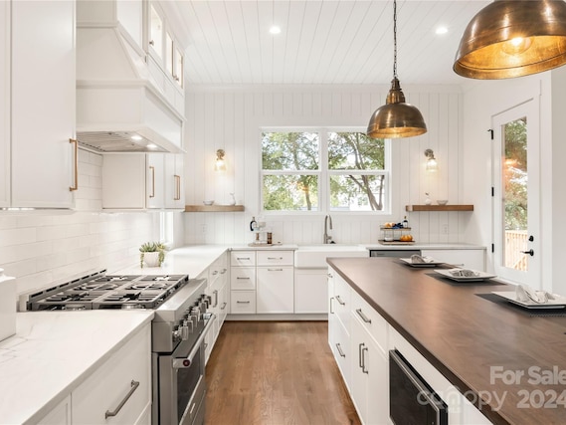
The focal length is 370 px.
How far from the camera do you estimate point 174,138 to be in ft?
7.74

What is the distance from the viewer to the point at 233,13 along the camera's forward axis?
301cm

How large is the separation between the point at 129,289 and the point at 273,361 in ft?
5.48

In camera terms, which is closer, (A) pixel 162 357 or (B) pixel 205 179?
(A) pixel 162 357

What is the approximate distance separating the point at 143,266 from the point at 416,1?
2.97 metres

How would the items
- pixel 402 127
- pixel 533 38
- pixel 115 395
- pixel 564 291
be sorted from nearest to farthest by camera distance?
pixel 115 395, pixel 533 38, pixel 402 127, pixel 564 291

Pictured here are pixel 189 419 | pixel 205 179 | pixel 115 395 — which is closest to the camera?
pixel 115 395

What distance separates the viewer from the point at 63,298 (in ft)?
5.83

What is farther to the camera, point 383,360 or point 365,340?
point 365,340

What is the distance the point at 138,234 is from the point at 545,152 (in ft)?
12.1

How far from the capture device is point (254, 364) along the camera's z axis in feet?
10.3

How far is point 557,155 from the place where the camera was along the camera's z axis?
10.6 ft

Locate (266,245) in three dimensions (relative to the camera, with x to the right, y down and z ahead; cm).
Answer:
(-21, 40, 451)

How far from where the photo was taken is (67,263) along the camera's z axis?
211 cm

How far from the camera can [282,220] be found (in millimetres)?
4860

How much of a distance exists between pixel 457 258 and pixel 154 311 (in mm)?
3866

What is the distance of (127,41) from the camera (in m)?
1.93

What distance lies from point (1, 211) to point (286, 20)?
109 inches

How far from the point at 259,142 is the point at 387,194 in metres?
1.86

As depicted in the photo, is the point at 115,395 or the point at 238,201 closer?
the point at 115,395

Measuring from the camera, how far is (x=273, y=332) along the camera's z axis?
4.01 meters

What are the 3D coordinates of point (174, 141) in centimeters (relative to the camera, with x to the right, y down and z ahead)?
(-70, -46, 236)

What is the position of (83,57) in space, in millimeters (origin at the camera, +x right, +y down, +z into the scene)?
(-984, -764, 1787)
